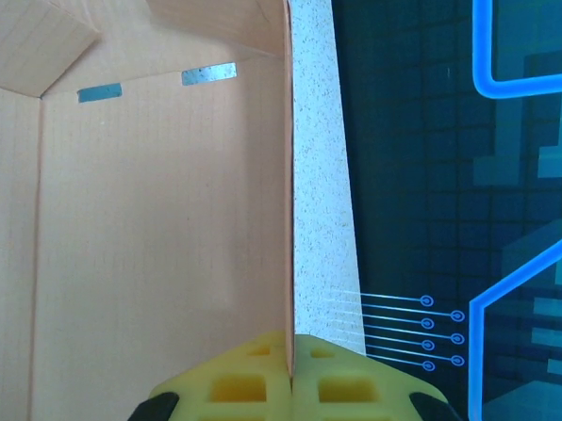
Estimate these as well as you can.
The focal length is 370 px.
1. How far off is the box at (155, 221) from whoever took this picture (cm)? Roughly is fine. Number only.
13
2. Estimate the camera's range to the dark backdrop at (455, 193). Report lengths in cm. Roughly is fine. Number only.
44
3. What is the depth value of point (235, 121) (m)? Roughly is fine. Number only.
0.12
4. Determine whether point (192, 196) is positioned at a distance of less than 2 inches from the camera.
no
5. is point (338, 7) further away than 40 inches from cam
no
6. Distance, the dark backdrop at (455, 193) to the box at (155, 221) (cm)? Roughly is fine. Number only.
40
